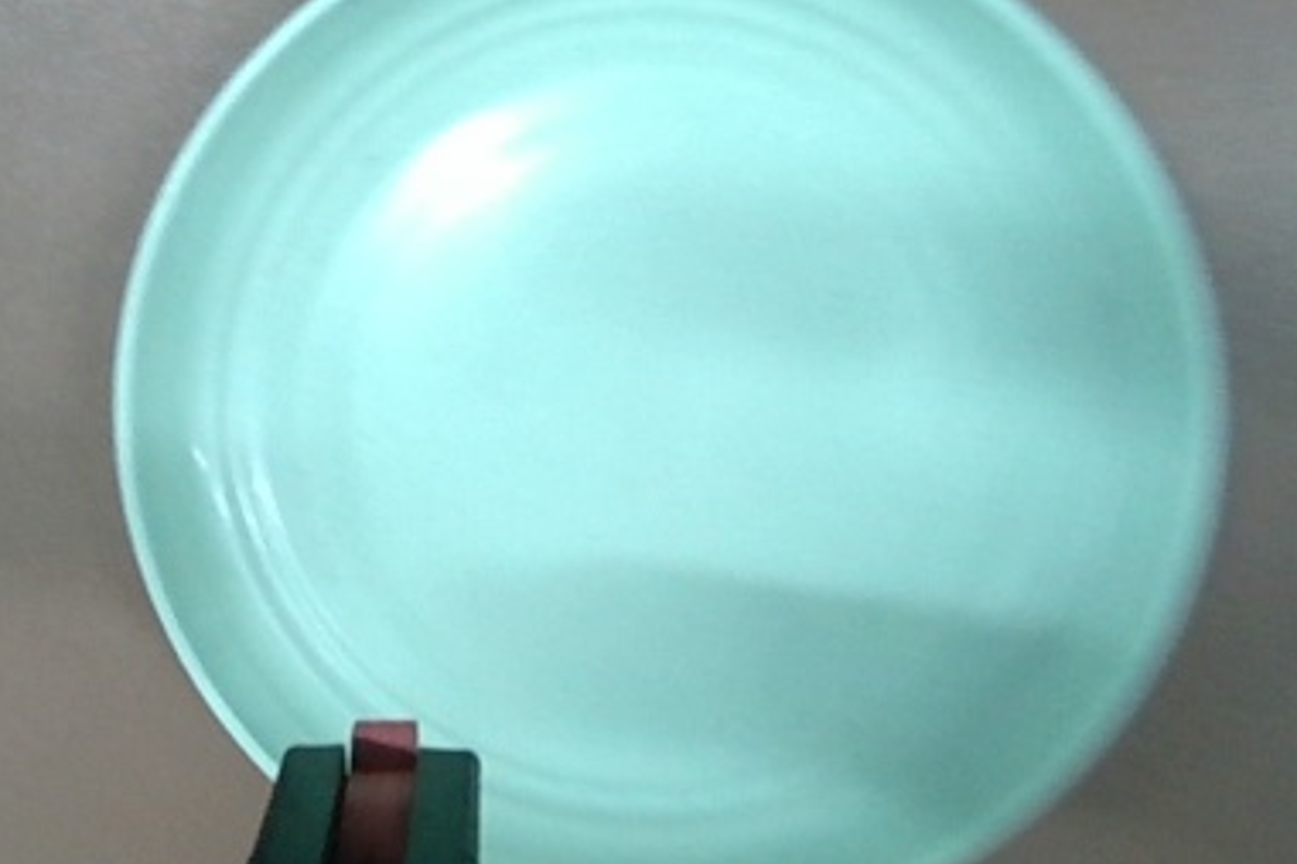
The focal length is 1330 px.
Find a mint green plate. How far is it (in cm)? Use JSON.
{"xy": [674, 370], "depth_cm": 26.1}
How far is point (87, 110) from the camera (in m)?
0.27
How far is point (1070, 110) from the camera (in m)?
0.23
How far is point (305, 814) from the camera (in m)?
0.14
